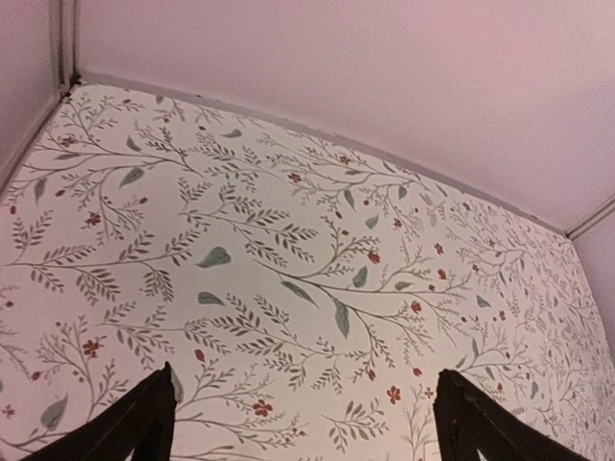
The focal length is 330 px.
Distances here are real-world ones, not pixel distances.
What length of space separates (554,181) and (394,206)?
0.445 meters

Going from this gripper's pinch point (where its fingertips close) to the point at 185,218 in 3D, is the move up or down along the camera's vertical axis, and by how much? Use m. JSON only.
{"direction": "up", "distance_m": 0.059}

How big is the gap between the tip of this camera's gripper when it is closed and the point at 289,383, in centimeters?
17.1

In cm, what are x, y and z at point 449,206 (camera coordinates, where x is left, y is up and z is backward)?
(-22.7, 3.0, -48.0)

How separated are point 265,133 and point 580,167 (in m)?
0.650

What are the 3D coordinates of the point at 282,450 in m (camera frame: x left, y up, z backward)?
(0.017, -0.173, -0.211)

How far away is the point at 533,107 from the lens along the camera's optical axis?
0.417 m

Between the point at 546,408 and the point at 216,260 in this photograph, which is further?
the point at 546,408

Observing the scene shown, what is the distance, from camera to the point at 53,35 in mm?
276

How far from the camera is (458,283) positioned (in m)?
0.393

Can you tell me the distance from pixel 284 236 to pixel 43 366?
247mm

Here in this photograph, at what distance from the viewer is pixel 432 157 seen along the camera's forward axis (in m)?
0.510

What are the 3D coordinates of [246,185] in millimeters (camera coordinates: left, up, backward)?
(61, 42, -341)

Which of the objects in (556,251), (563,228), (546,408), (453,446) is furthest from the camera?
(563,228)

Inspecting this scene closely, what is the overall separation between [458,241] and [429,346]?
0.186 m

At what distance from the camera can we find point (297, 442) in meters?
0.220

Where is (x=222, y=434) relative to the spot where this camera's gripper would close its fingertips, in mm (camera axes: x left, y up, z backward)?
(61, -102, -110)

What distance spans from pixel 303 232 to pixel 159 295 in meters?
0.156

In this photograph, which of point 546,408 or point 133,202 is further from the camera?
point 546,408

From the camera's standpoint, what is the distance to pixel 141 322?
0.225m

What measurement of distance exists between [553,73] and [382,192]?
0.339 metres

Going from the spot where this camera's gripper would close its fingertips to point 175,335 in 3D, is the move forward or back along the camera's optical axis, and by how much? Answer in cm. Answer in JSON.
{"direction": "forward", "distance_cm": 13.8}

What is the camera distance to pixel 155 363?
0.213 metres

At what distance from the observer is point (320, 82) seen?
40.0cm

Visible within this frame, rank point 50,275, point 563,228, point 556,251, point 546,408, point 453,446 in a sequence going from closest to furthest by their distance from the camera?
point 453,446, point 50,275, point 546,408, point 556,251, point 563,228

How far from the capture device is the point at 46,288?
0.202 m

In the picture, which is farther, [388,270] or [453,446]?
[388,270]
